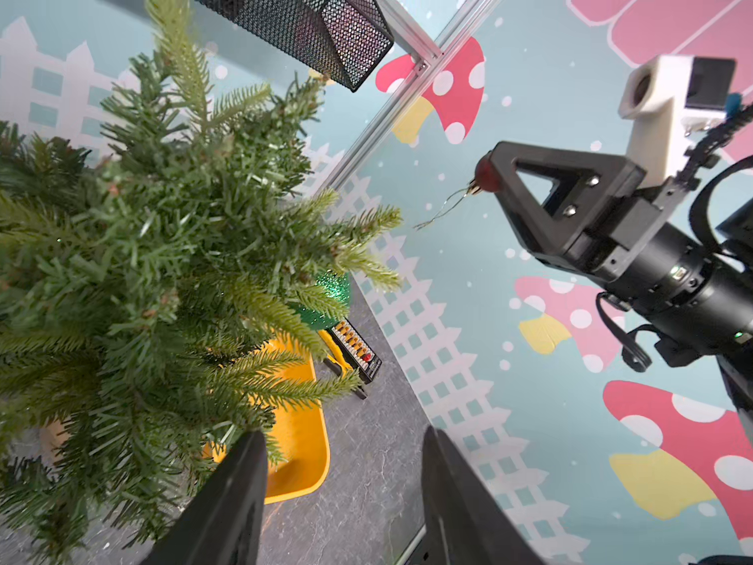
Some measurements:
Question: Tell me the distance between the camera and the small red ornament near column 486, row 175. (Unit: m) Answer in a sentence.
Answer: From the viewpoint of this photo, the small red ornament near column 486, row 175 is 0.254 m away.

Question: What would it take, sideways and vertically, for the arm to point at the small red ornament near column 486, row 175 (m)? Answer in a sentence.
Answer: Aligning the claw with the small red ornament near column 486, row 175 in the end effector's frame takes 0.112 m right and 0.047 m up.

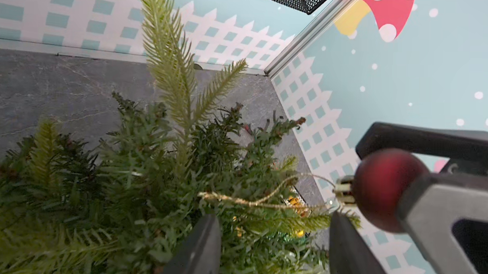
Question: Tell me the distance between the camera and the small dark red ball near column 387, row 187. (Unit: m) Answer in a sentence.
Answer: From the viewpoint of this photo, the small dark red ball near column 387, row 187 is 0.086 m away.

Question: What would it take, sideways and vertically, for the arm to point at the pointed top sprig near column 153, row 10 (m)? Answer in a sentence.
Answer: Aligning the claw with the pointed top sprig near column 153, row 10 in the end effector's frame takes 0.068 m left and 0.064 m up.

